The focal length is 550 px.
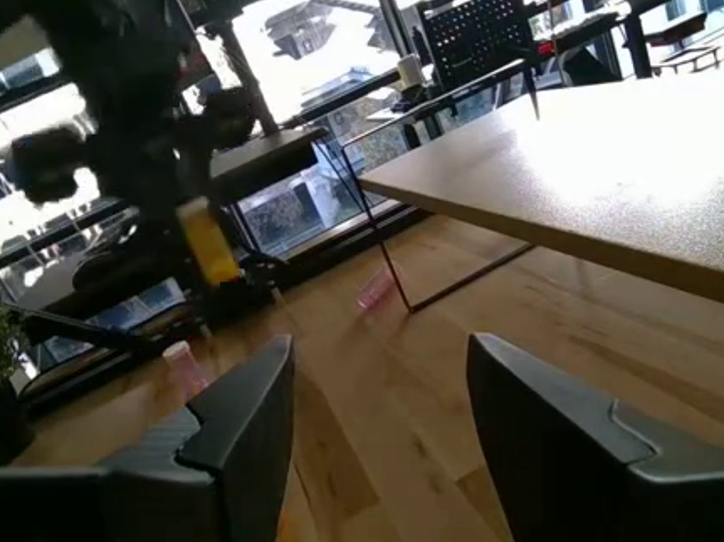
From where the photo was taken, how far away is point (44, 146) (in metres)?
0.36

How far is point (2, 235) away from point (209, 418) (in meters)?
3.83

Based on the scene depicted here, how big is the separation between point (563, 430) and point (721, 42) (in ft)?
16.44

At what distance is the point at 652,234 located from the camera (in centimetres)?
19.8

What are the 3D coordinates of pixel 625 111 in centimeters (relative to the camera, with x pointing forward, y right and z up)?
(35.4, 16.9, 10.2)

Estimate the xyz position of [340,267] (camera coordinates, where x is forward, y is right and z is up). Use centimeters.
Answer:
(75.8, -3.1, 0.5)

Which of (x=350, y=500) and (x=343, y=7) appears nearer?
(x=350, y=500)

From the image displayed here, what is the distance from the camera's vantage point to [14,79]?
9.808 feet

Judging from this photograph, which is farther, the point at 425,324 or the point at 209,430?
the point at 425,324

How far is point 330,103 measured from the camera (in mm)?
3481

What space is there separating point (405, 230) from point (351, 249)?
0.270 ft

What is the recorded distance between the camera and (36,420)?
69.5cm

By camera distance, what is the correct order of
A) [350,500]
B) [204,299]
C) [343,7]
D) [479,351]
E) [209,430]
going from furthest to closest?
[343,7], [204,299], [350,500], [479,351], [209,430]

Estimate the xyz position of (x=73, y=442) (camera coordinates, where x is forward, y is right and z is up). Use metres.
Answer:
(0.593, -0.322, -0.191)

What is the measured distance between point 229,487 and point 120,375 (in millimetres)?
740

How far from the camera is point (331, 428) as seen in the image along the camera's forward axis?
426 mm

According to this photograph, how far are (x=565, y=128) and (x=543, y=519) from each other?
1.118ft

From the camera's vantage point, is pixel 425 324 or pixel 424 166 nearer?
pixel 424 166

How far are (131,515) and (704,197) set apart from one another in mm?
230

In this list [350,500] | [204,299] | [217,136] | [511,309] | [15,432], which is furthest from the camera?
[204,299]

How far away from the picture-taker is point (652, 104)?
0.34 m

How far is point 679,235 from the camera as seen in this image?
7.50 inches

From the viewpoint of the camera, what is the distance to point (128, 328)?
775 mm
